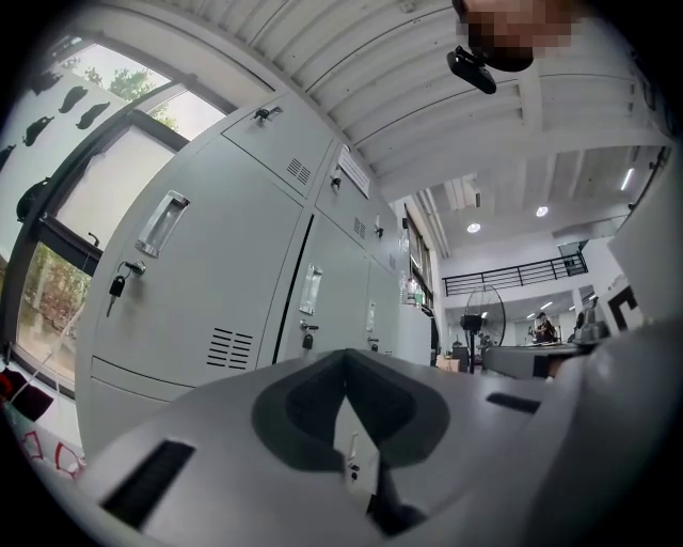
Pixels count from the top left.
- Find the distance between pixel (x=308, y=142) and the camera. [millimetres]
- 441 millimetres
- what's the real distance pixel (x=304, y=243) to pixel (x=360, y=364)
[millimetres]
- 326 millimetres
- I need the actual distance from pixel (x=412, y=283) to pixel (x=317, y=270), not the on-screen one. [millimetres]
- 836 millimetres
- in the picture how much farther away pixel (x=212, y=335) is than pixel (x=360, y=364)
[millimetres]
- 108 millimetres
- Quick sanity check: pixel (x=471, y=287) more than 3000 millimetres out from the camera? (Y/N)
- Y
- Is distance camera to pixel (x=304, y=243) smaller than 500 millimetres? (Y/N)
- Y
